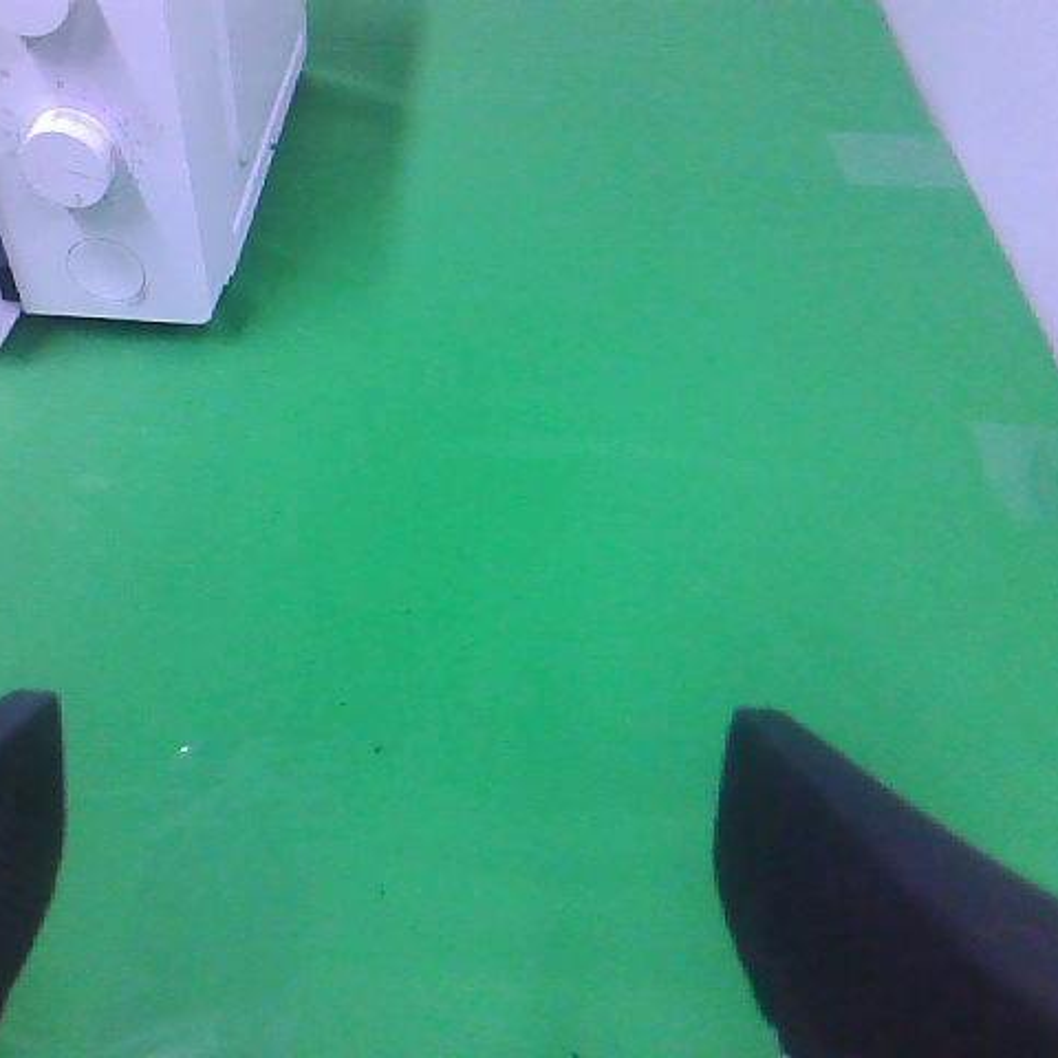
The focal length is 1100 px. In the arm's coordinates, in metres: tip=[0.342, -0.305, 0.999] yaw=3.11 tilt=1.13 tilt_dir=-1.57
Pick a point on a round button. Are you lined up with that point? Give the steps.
Round button: at (67, 148)
Going straight down, the gripper lands: below the image
Error right in the image ≈ -0.136 m
Error up in the image ≈ 0.345 m
Image right, in the arm's axes = (cos(yaw), sin(yaw)) = (cos(3.11), sin(3.11)) = (-1.000, 0.032)
Image up, in the arm's axes = (-sin(yaw), cos(yaw)) = (-0.032, -1.000)
Move = error right × image right + error up × image up = -0.136 × (-1.000, 0.032) + 0.345 × (-0.032, -1.000) = (0.125, -0.349) m
Target = tip + move = (0.342, -0.305) + (0.125, -0.349) = (0.467, -0.654) m
Length of the move = √(0.125² + (-0.349)²) = 0.371 m
Lined up (within 0.02 m)? 0.371 ≥ 0.02, so no
